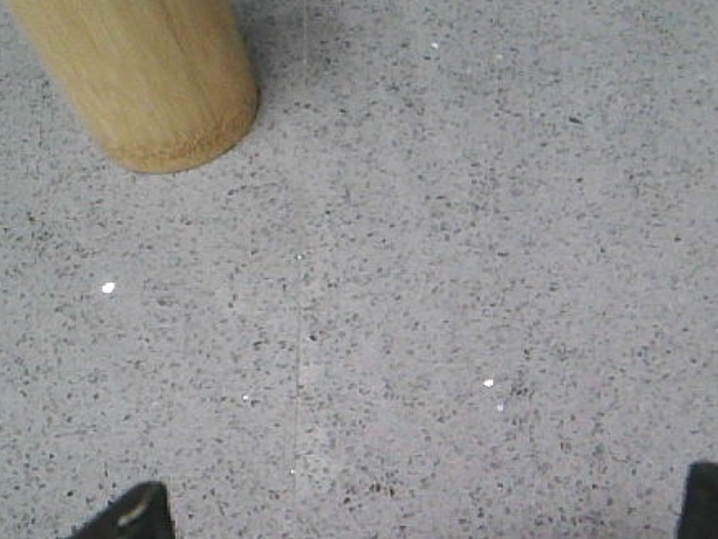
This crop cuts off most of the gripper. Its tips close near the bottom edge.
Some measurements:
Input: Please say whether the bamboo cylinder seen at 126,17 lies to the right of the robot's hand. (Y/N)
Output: N
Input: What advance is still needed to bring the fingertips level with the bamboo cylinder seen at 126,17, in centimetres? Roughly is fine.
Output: 21 centimetres
